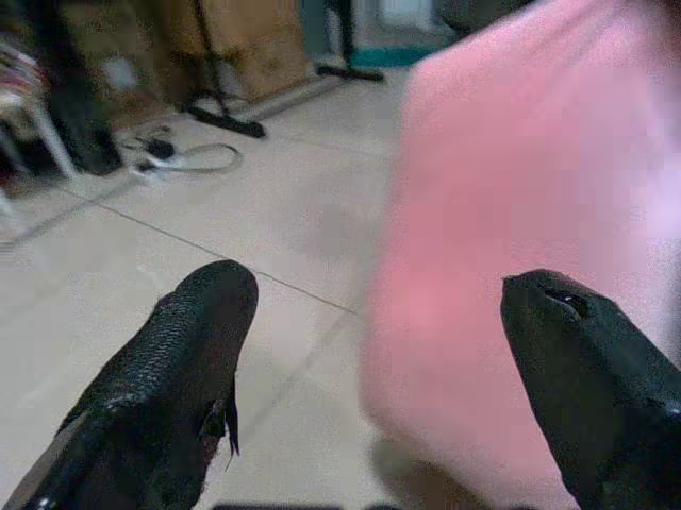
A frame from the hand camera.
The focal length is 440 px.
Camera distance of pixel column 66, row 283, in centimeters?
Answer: ~86.9 centimeters
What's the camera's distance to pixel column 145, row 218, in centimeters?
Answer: ~103.0 centimeters
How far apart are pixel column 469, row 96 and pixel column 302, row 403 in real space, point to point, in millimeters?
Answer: ~474 millimeters
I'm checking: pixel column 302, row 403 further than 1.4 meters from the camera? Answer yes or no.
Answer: no
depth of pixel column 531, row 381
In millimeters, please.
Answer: ~85 millimeters
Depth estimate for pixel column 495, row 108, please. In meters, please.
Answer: ~0.326 meters
